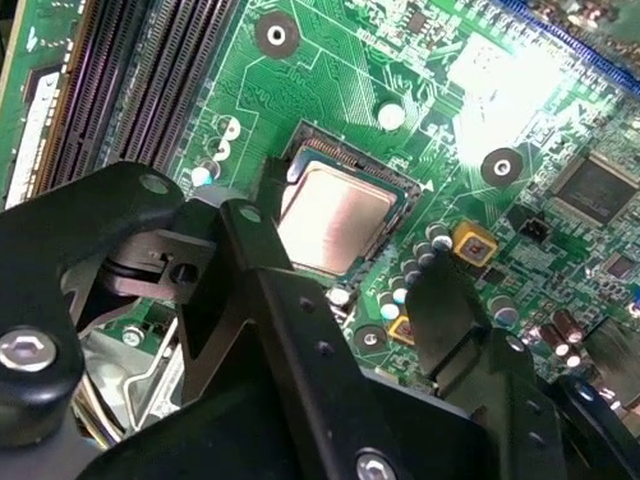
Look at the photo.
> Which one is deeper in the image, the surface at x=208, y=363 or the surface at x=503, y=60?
surface at x=503, y=60
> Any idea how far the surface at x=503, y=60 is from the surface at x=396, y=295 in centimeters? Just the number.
7.9
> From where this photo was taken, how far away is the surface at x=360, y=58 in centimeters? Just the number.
13.9
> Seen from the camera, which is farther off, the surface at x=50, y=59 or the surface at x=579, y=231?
surface at x=579, y=231
